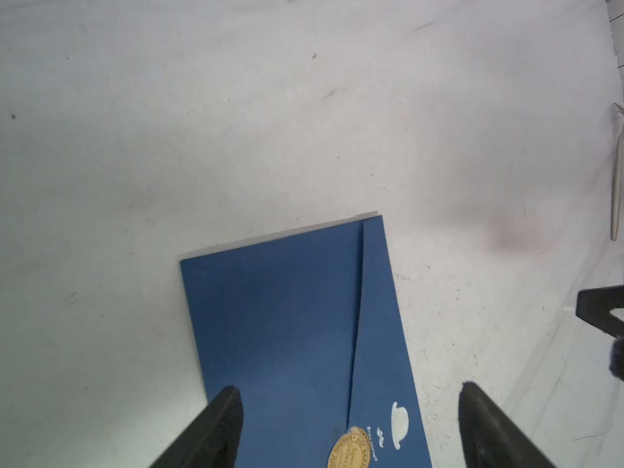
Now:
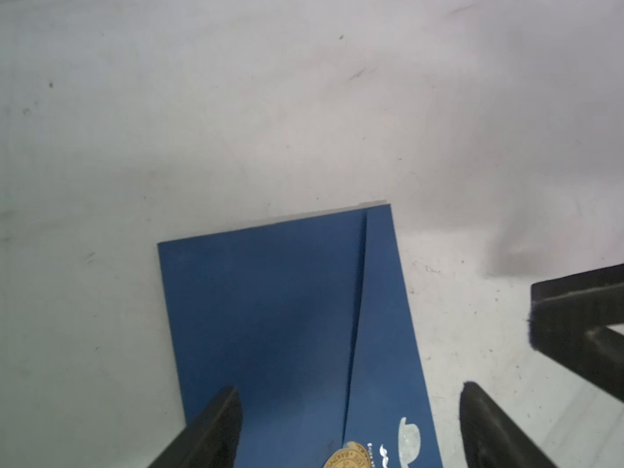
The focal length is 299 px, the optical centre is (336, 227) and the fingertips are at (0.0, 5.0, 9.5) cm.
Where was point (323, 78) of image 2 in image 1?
[298, 99]
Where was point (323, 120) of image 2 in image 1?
[300, 141]
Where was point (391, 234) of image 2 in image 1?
[383, 244]
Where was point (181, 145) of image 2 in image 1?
[160, 173]
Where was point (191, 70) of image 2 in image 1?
[166, 94]
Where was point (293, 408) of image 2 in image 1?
[302, 403]
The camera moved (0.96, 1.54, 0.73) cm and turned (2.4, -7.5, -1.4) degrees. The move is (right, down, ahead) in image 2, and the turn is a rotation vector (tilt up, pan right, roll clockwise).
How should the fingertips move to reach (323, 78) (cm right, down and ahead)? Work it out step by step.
In image 1: (298, 99)
Lens distortion: small
Corrected for the turn = (298, 99) rotated by (-2.4, 7.5, 1.4) degrees = (341, 114)
Shift in y = 114 - 78 = 36 px
Pixels from centre = 114 - 227 = -113 px
Depth = (focal length * move down - pixels from centre * move ahead) / shift = (299 * 1.54 - (-113) * 0.73) / 36 = (460.46 - (-82.49)) / 36 = 542.95 / 36 = 15.1 cm
Right of the camera ≈ -0.7 cm
Down from the camera ≈ -7.1 cm
Offset = (right, down, depth) - fingertips = (-0.7, -7.1, 15.1) - (0.0, 5.0, 9.5) = (-0.7, -12.1, 5.6) cm
Between the fingers? no
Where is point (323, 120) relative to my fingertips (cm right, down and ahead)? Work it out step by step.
In image 1: (300, 141)
Lens distortion: small
Corrected for the turn = (300, 141) rotated by (-2.4, 7.5, 1.4) degrees = (341, 155)
Shift in y = 155 - 120 = 35 px
Pixels from centre = 155 - 227 = -72 px
Depth = (focal length * move down - pixels from centre * move ahead) / shift = (299 * 1.54 - (-72) * 0.73) / 35 = (460.46 - (-52.56)) / 35 = 513.02 / 35 = 14.7 cm
Right of the camera ≈ -0.7 cm
Down from the camera ≈ -4.9 cm
Offset = (right, down, depth) - fingertips = (-0.7, -4.9, 14.7) - (0.0, 5.0, 9.5) = (-0.7, -9.9, 5.2) cm
Between the fingers? no
